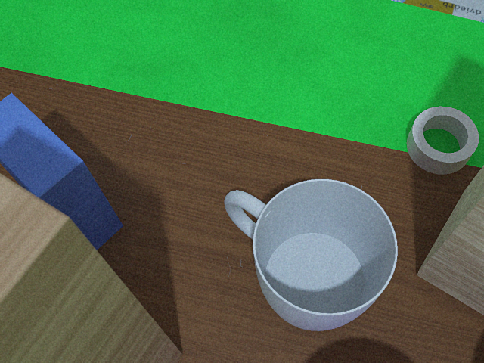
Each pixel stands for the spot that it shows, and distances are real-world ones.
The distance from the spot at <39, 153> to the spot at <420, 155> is 0.261 m.
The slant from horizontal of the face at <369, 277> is 81°.
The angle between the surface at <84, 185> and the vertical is 0°.
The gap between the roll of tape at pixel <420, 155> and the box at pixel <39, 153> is 0.219 m.
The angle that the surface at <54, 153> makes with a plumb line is 90°.
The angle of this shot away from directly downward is 26°.
